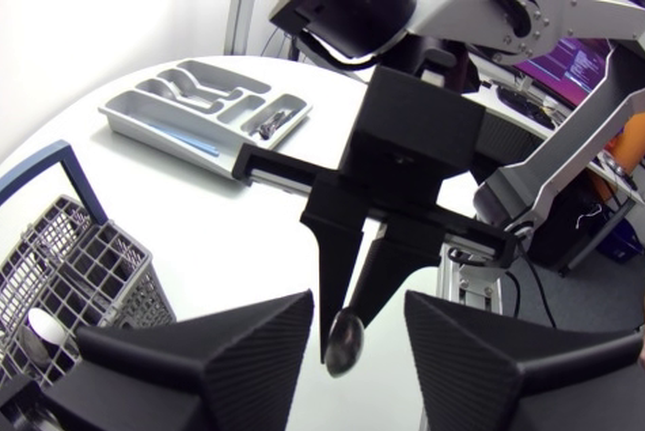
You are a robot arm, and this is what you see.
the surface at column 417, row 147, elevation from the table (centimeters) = 27.1
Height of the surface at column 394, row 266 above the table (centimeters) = 20.9
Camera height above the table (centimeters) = 31.9
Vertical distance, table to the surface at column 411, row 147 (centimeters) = 27.1
